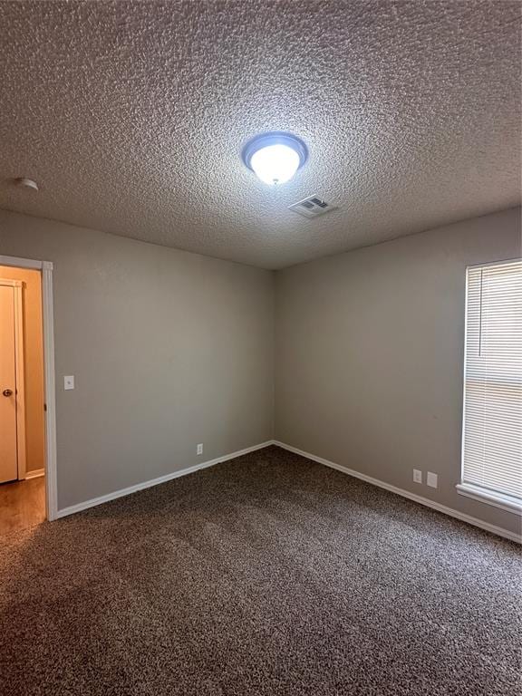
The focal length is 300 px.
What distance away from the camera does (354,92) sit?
1211 mm

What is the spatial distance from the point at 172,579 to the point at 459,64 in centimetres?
291

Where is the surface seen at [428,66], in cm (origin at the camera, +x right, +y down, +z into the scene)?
(61, -103, 109)

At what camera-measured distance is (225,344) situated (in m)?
3.74

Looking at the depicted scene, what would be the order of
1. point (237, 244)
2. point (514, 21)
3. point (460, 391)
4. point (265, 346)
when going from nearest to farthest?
point (514, 21) → point (460, 391) → point (237, 244) → point (265, 346)

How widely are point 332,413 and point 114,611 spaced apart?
262 centimetres

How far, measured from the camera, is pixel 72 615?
64.7 inches

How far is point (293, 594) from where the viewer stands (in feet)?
5.89

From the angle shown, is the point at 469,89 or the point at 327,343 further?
the point at 327,343

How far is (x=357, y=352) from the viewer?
3.30 m

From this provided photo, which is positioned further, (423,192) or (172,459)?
(172,459)

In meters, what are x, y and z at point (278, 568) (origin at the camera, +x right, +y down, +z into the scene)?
(0.12, 1.47, 1.99)

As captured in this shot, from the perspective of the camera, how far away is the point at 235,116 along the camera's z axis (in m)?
1.33

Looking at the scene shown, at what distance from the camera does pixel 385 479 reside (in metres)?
3.06

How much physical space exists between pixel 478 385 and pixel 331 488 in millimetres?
1663

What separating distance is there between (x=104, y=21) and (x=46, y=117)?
617 millimetres

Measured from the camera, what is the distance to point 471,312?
2488 mm

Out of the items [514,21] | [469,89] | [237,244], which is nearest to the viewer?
[514,21]

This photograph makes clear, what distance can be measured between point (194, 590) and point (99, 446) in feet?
5.18

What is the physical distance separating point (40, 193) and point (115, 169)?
715 millimetres

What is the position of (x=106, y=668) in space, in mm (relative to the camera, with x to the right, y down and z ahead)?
(-710, 1472, 1376)

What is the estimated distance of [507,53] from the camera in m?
1.04

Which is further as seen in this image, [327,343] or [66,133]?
[327,343]
